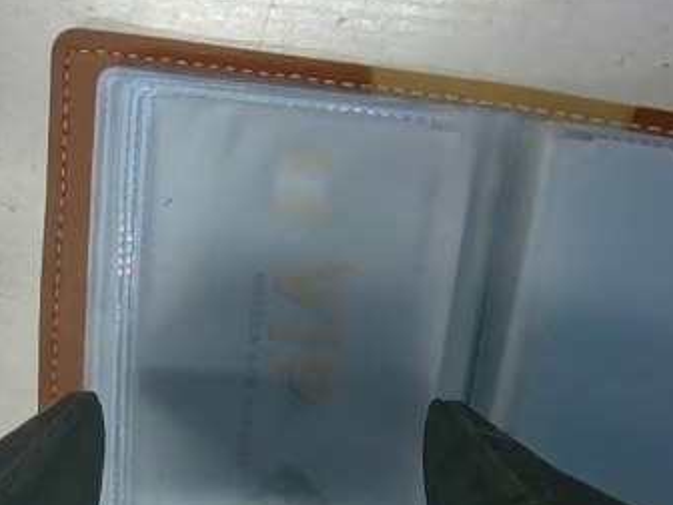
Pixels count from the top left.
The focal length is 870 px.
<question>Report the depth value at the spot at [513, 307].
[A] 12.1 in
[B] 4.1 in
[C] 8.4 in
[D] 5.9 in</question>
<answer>D</answer>
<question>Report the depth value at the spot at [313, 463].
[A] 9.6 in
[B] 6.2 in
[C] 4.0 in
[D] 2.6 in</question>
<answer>B</answer>
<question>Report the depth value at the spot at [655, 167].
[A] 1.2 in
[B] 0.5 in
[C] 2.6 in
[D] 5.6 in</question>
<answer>D</answer>
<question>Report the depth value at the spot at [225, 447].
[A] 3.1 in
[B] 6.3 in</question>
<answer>B</answer>
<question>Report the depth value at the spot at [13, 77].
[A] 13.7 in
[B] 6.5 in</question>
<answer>B</answer>
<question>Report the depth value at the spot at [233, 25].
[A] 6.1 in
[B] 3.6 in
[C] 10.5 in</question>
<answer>A</answer>
